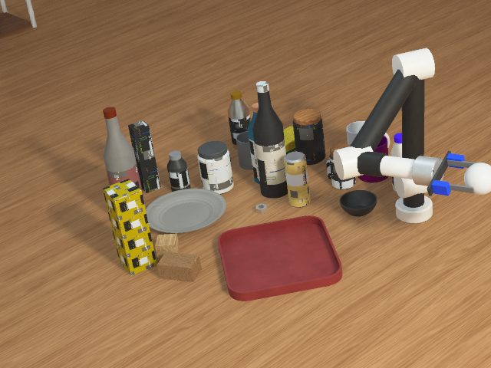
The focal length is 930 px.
What depth would a depth sensor at the camera report for the jar near (309, 135)? In meters, please. A rough figure will do.

Approximately 2.4 metres.

What depth would a depth sensor at the camera report for the ball near (479, 178)? In meters, please. A rough figure will do.

Approximately 1.8 metres.

What depth would a depth sensor at the camera report for the bottle near (178, 172)? In meters, please. A rough figure will do.

Approximately 2.4 metres.

What depth would a depth sensor at the camera report for the can near (297, 179)? In meters, please. A rough figure will do.

Approximately 2.3 metres.

What depth would a depth sensor at the camera report for pixel (337, 179)? In meters, please. A rough figure will do.

Approximately 2.3 metres.

What depth would a depth sensor at the camera report for pixel (357, 202)? In meters, please. A rough figure will do.

Approximately 2.3 metres.

How far is pixel (289, 119) from where the picture was taken? In meters, please. A rough figure will do.

Approximately 2.7 metres.

Where along the depth axis is pixel (173, 204), counting from the camera? In meters, please. A rough figure will do.

Approximately 2.4 metres.

